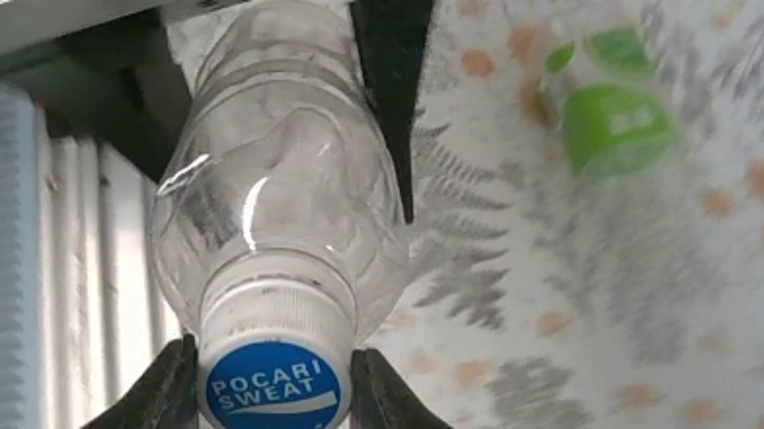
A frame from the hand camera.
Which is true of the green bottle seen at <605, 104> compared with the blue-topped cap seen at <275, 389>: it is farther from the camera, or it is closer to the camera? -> farther
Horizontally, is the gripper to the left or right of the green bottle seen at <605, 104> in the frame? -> left
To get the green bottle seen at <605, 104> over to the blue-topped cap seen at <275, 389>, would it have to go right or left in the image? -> left
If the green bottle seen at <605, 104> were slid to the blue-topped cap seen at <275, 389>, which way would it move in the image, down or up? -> down
